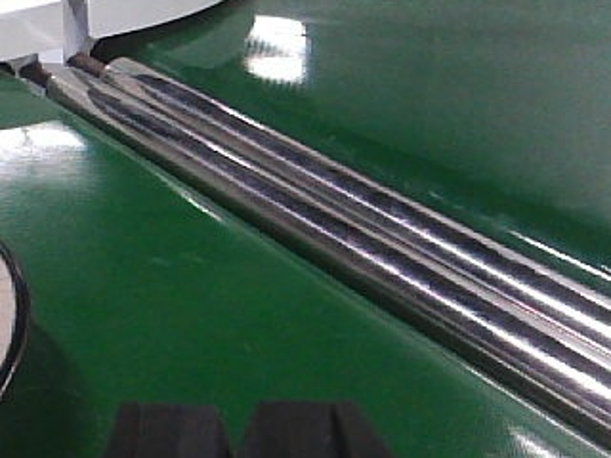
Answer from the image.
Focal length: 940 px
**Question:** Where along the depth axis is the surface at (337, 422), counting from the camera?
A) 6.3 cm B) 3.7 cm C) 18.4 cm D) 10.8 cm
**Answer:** D

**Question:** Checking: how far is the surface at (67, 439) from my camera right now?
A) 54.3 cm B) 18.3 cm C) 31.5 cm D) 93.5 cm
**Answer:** C

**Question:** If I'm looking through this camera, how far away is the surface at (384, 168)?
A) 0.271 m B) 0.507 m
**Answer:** B

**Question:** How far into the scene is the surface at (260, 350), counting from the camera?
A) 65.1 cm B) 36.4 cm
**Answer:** B

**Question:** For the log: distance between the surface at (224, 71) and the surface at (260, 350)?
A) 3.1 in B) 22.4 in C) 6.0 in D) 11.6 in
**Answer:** D

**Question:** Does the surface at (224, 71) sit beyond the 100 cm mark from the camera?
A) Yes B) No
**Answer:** B

